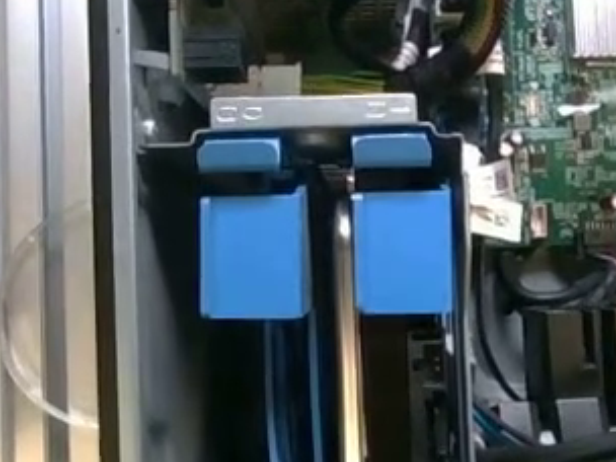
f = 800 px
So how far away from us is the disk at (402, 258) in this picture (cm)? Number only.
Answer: 17.1
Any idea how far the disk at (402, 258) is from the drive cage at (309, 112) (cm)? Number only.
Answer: 3.7
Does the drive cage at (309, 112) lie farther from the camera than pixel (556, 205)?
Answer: No
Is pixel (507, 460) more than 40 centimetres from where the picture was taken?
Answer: No
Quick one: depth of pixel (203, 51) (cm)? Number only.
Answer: 19.0
